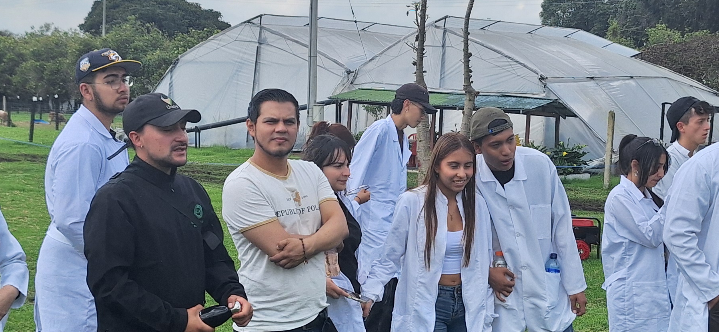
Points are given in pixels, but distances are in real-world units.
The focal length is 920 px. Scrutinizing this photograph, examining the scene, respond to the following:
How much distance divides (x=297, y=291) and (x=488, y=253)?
1079 millimetres

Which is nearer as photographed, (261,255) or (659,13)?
(261,255)

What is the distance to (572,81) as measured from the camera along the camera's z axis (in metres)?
26.6

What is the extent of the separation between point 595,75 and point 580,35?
316 inches

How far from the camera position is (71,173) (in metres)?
3.81

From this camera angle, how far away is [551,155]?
23567 mm

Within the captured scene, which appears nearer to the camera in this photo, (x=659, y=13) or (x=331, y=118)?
(x=331, y=118)

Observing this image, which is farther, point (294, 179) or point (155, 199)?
point (294, 179)

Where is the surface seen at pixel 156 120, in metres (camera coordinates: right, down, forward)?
(-0.70, -0.16, 3.16)

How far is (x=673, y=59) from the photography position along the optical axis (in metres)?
34.3

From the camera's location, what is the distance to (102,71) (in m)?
4.12

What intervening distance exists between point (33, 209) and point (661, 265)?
11.4 m

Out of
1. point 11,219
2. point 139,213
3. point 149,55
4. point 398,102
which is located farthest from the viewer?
point 149,55

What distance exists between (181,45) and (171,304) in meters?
43.9

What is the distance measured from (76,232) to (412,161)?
17.7 meters

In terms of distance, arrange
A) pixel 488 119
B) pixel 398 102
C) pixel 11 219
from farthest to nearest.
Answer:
pixel 11 219
pixel 398 102
pixel 488 119

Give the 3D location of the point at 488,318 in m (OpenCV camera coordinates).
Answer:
(0.59, 0.70, 4.24)

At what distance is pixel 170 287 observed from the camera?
311 centimetres

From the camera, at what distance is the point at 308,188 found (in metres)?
3.73

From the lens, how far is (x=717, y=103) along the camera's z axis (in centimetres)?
2824

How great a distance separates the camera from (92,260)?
9.92ft

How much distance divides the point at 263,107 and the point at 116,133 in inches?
39.7

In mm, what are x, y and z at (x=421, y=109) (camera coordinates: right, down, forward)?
(412, -376, 6150)
